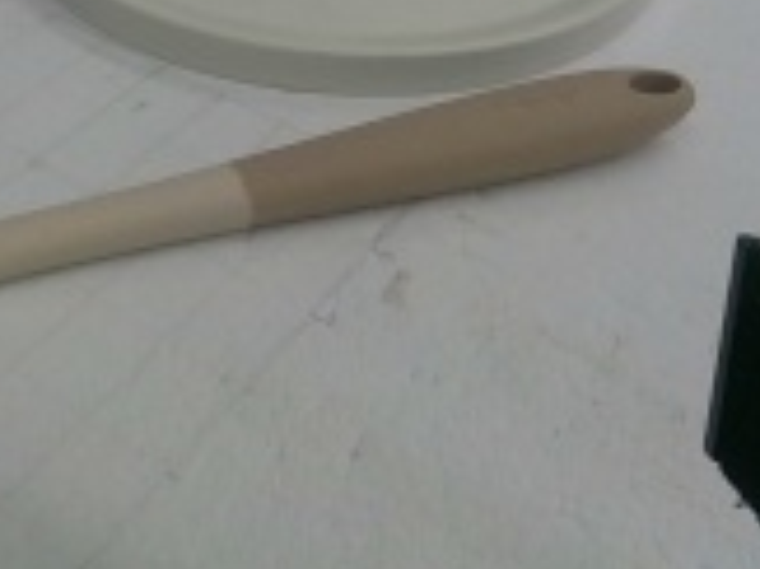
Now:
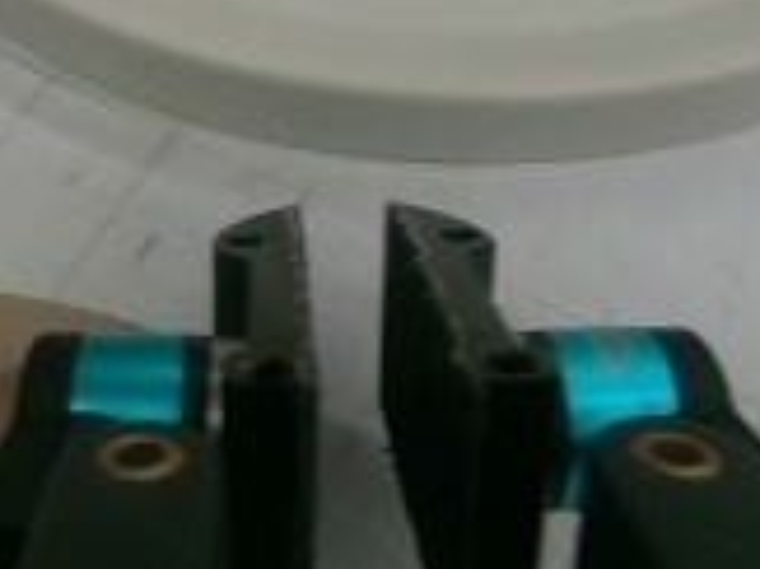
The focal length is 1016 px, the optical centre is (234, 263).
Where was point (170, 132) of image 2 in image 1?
[160, 67]
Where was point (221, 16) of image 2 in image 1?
[192, 11]
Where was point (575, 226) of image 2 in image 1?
[351, 120]
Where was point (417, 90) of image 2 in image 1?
[279, 47]
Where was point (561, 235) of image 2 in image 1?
[343, 122]
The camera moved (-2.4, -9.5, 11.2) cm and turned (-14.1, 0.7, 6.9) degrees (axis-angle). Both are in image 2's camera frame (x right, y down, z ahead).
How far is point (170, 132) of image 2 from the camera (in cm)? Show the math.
Same point in image 1: (160, 67)
Lens distortion: small
With the camera's turn undone = (160, 67) rotated by (14.1, -0.7, -6.9) degrees = (100, -198)
Shift in y = -198 − 132 = -330 px
Pixels from centre = -198 − 263 = -461 px
Depth = (focal length × move down − pixels from centre × move ahead) / shift = (1016 × (-9.5) − (-461) × 11.2) / (-330) = (-9652 − (-5163.2)) / (-330) = -4488.8 / (-330) = 13.6 cm
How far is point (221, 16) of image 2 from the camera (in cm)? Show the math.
Same point in image 1: (192, 11)
Lens distortion: small
With the camera's turn undone = (192, 11) rotated by (14.1, -0.7, -6.9) degrees = (126, -269)
Shift in y = -269 − 16 = -285 px
Pixels from centre = -269 − 263 = -532 px
Depth = (focal length × move down − pixels from centre × move ahead) / shift = (1016 × (-9.5) − (-532) × 11.2) / (-285) = (-9652 − (-5958.4)) / (-285) = -3693.6 / (-285) = 13.0 cm
